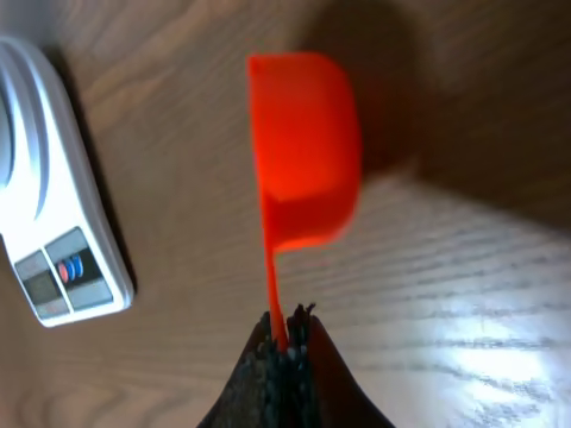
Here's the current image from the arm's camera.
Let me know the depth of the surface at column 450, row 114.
about 13.0 cm

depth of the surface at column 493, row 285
about 13.2 cm

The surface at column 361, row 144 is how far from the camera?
about 15.0 cm

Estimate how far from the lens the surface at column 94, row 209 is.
about 25.1 cm

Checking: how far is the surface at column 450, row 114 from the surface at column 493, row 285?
about 6.0 cm

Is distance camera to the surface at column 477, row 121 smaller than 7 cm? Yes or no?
no

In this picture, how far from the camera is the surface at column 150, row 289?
about 25.3 cm

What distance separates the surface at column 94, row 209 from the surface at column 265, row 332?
about 20.3 cm

